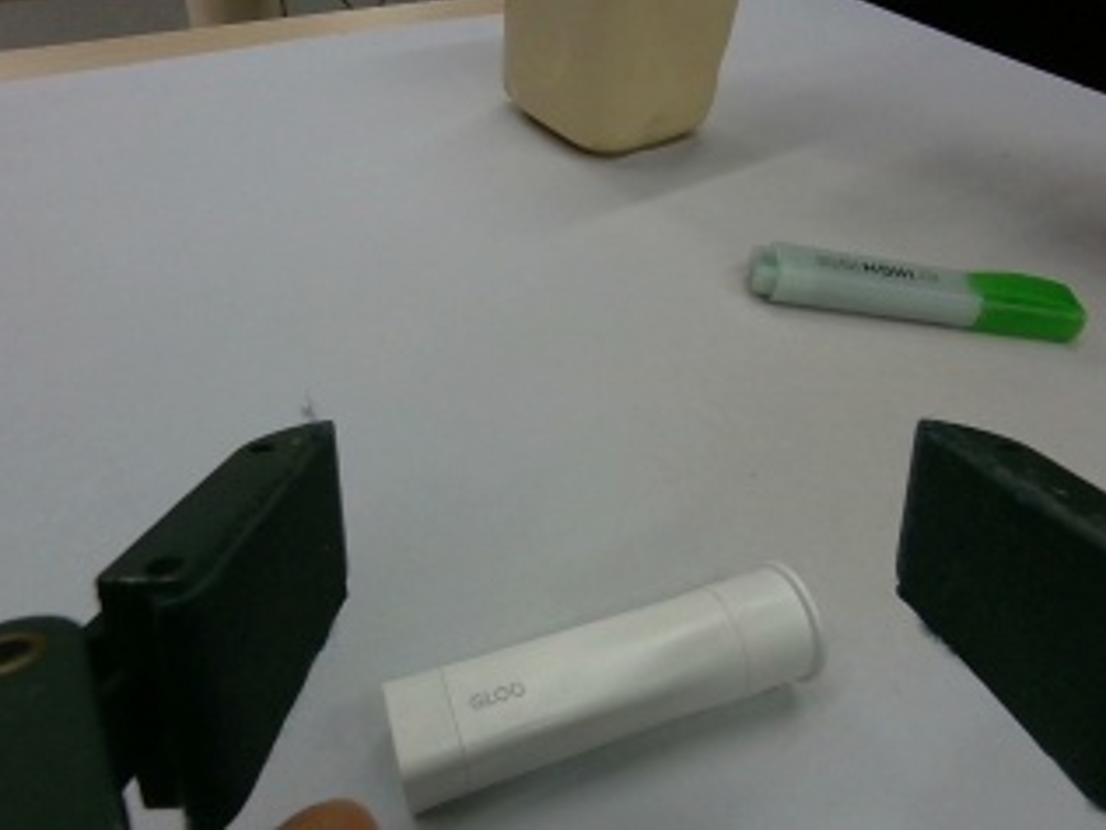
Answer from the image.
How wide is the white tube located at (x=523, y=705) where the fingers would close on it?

Just about 2.2cm.

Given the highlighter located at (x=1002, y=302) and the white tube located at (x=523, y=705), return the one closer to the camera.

The white tube sits closer.

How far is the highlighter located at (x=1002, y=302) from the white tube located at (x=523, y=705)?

Approximately 23.0cm.

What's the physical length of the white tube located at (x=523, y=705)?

It's 8.5cm long.

